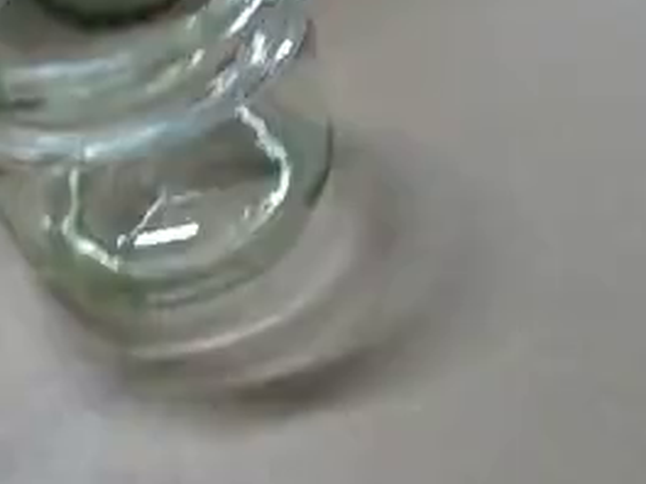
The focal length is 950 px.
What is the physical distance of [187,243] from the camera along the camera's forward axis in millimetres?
208

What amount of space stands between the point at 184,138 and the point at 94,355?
0.057 meters

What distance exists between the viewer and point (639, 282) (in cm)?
20.4

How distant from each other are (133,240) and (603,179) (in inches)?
4.22

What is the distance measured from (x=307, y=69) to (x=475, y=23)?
4.9 centimetres

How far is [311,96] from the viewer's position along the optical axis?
0.850ft

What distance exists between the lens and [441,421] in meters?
0.188

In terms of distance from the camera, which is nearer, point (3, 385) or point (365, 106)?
point (3, 385)

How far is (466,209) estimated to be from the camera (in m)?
0.225

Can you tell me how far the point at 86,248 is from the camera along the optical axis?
20.1 cm

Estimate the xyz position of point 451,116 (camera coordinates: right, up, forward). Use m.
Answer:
(0.032, 0.032, 0.247)

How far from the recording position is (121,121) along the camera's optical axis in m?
0.181

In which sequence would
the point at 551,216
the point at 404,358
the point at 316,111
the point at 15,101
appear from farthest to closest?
1. the point at 316,111
2. the point at 551,216
3. the point at 404,358
4. the point at 15,101

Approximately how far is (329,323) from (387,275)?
0.018m

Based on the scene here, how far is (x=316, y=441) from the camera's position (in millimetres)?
189

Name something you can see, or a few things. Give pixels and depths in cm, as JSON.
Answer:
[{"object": "bottle", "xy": [133, 91], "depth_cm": 17.9}]

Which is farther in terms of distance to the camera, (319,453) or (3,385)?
(3,385)

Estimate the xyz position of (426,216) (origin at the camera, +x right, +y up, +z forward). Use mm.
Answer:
(23, 6, 225)
